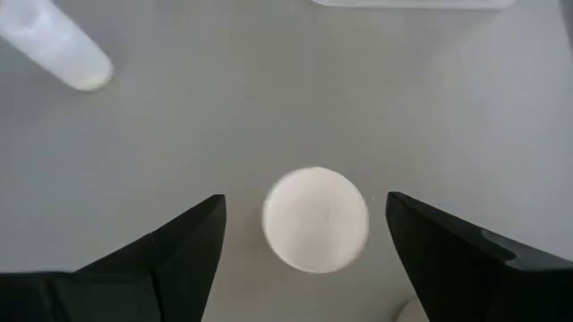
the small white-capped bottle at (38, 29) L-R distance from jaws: Left by 14 centimeters.
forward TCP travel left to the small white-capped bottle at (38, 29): 7 centimeters.
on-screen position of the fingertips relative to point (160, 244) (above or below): Above.
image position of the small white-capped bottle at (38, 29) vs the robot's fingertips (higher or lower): Higher.
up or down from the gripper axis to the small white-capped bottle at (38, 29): Up.
